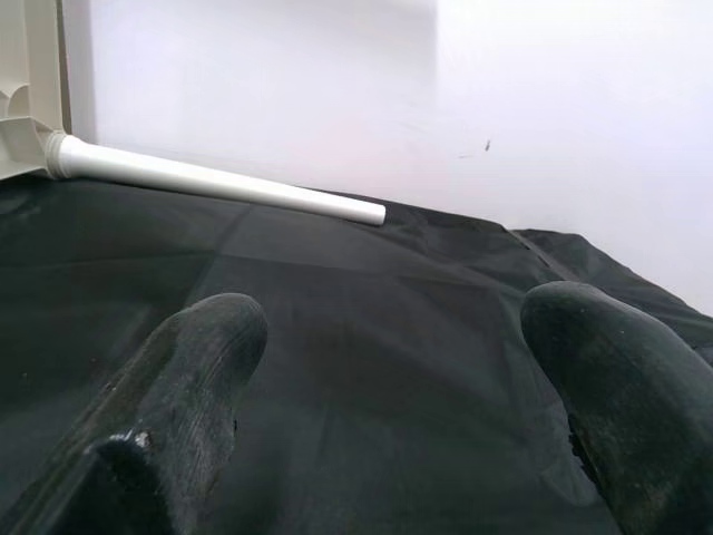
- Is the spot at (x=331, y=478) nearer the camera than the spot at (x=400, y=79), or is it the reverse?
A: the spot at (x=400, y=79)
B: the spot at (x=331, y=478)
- B: the spot at (x=331, y=478)
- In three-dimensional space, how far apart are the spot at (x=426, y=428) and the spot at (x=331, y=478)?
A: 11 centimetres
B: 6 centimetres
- B: 6 centimetres
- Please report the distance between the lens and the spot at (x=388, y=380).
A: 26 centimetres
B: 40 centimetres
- A: 26 centimetres
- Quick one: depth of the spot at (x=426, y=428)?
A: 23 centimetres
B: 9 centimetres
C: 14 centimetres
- A: 23 centimetres
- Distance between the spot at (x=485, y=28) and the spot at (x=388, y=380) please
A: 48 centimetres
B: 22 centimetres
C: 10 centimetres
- A: 48 centimetres
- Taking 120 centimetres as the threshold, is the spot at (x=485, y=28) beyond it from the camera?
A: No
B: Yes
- A: No
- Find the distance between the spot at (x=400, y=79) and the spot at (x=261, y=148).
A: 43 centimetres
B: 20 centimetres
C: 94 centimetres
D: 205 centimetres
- B: 20 centimetres
